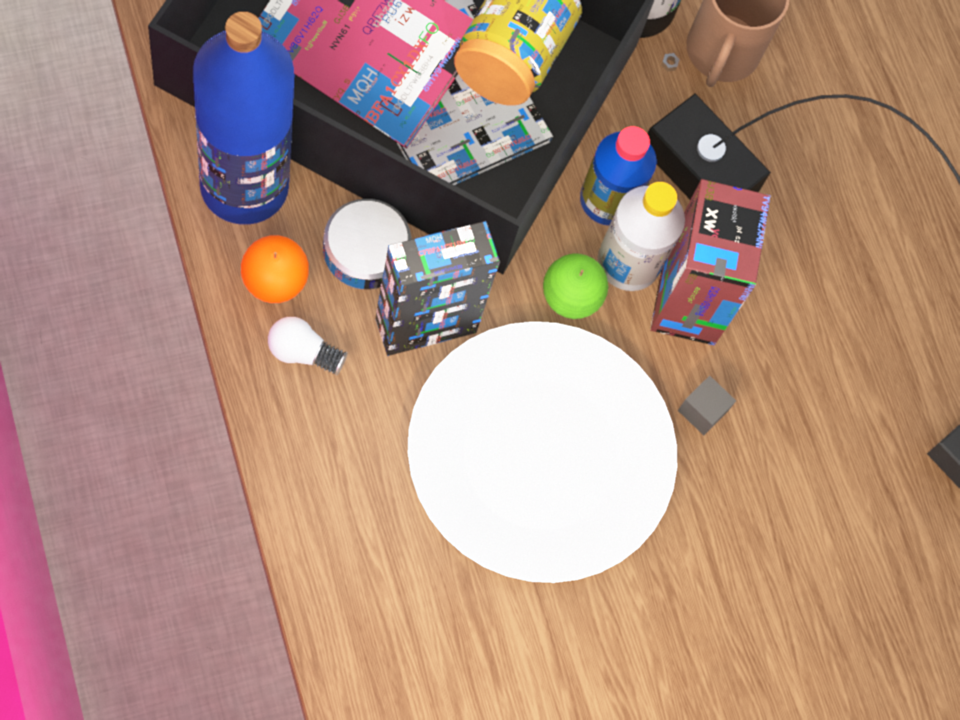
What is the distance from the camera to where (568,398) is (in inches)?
72.02

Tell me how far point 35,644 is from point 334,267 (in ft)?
1.48

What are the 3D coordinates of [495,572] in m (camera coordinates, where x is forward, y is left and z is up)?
(1.767, -0.015, -0.199)

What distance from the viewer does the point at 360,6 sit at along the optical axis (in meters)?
1.89

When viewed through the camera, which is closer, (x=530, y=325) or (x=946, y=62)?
(x=530, y=325)

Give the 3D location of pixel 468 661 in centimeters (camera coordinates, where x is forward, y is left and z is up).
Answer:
(173.6, 1.1, -27.7)

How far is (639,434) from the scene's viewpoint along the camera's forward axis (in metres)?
1.82

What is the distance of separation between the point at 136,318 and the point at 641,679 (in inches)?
38.63

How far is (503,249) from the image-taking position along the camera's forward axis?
1.82 metres

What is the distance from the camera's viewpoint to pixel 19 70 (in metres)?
2.54

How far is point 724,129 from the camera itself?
1.90m

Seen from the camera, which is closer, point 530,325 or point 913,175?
point 530,325

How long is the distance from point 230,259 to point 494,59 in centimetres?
32.4

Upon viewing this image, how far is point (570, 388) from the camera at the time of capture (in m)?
1.83

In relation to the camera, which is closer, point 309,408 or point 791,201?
point 309,408

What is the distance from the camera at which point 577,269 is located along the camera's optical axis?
5.960 feet

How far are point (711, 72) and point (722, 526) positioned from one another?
1.498 feet
